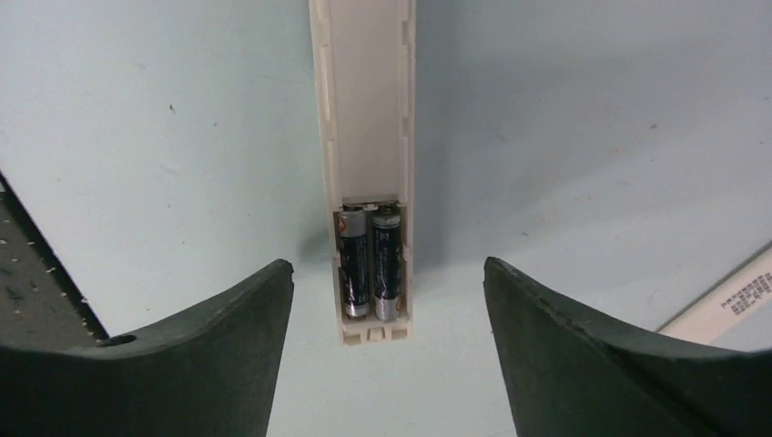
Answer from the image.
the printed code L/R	Right
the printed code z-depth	20.6 cm
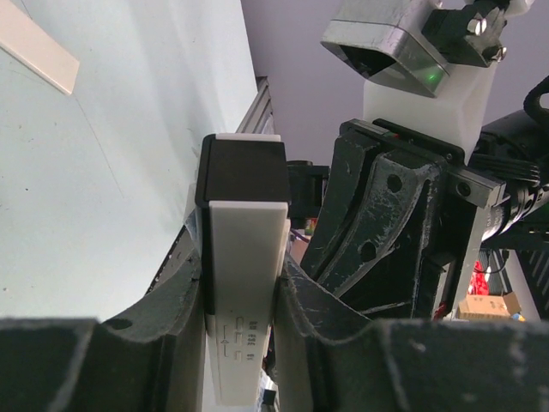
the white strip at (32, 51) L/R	Left
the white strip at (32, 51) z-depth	23.2 cm
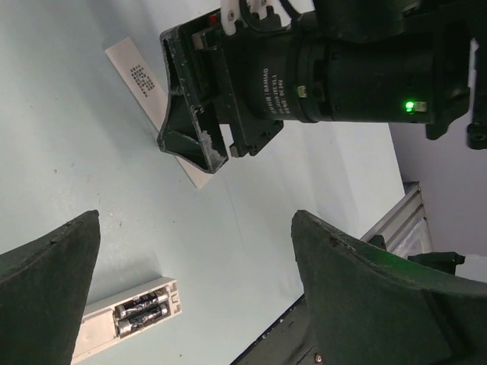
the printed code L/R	Left
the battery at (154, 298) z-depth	26.8 cm
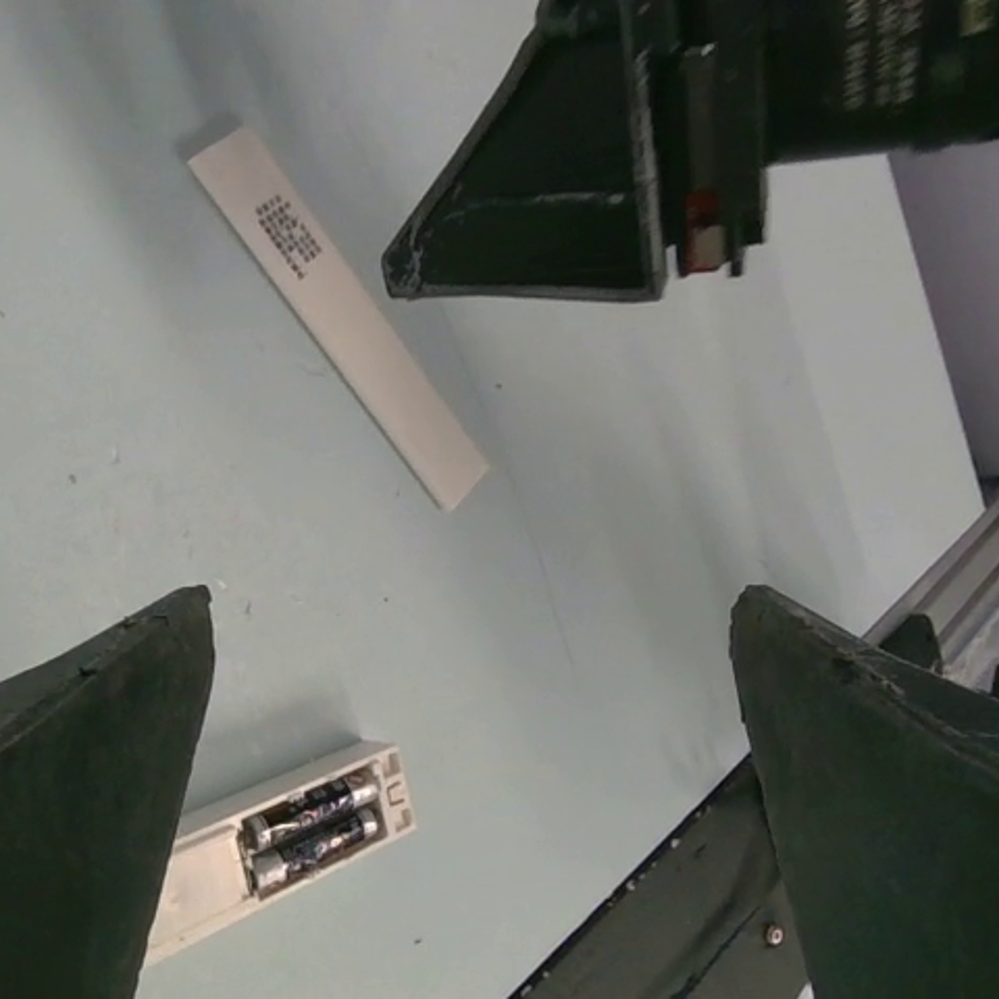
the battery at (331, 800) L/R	Left
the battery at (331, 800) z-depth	27.6 cm
